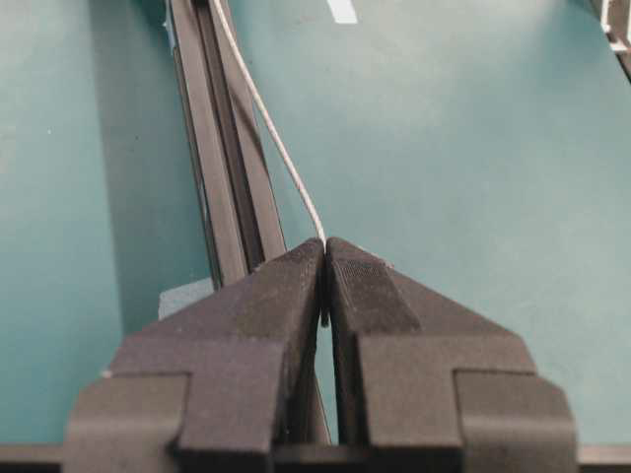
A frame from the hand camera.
Query: How far into the scene is the spot at (x=182, y=267), counting from the camera? [cm]
Result: 20.4 cm
Query: How far into the scene is the spot at (x=328, y=80), counting from the camera? [cm]
Result: 25.9 cm
Query: How far into the scene is the spot at (x=250, y=246), counting from the camera? [cm]
Result: 17.6 cm
Query: How far into the scene is the spot at (x=182, y=206), counting from the camera? [cm]
Result: 21.6 cm
